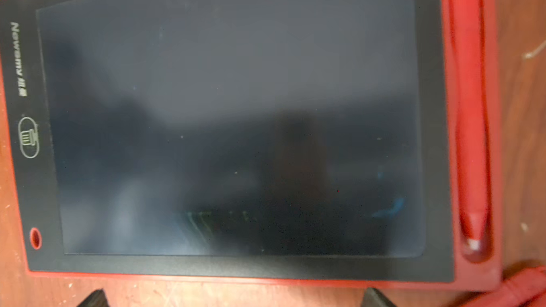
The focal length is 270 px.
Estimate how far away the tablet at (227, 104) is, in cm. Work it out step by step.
Real span ~ 20.5 cm
Edge pixels: (8, 114), (445, 95)
Span in the image = sqrt((445 - 8)**2 + (114 - 95)**2) = 437 px
Depth = focal length * real span / span in the image = 270 * 20.5 / 437 = 12.7 cm
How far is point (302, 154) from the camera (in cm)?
11.3
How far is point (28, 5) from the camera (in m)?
0.14
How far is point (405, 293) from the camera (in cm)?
10.9
